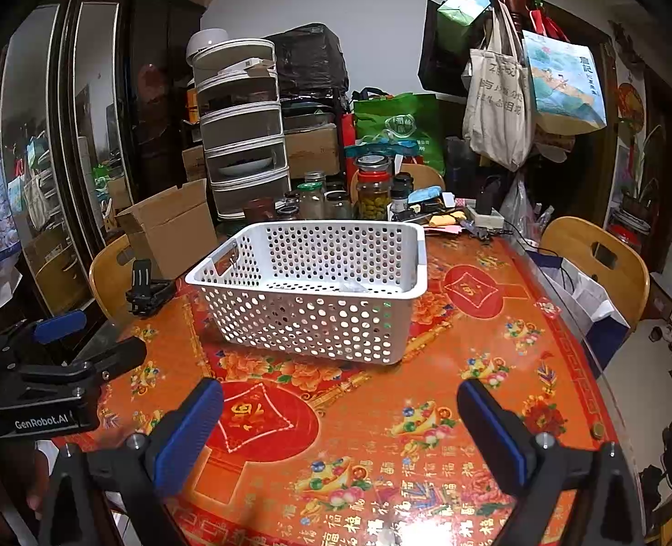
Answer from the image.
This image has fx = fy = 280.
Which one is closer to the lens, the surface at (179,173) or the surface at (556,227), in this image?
The surface at (556,227)
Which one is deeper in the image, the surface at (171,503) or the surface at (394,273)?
The surface at (394,273)
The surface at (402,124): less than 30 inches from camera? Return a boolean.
False
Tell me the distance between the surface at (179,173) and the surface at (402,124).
Roughly 41.6 inches
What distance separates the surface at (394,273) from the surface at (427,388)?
Roughly 8.5 inches
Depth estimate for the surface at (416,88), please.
Roughly 47.3 inches
